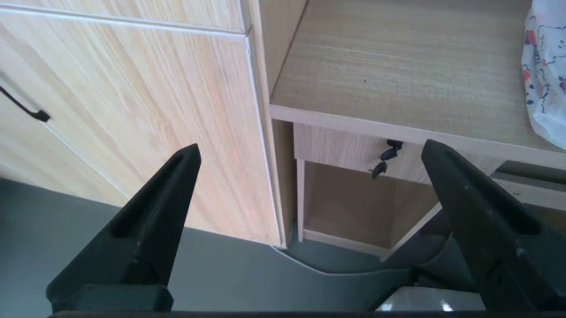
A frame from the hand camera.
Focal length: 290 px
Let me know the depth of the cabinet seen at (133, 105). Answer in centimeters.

~43.2 centimeters.

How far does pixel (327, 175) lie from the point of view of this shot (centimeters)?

~95.1 centimeters.

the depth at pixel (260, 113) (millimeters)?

~386 millimeters.

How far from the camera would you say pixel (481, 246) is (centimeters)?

~9.0 centimeters.

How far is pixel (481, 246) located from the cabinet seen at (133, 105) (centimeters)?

~45.9 centimeters.

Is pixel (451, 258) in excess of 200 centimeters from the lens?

No.

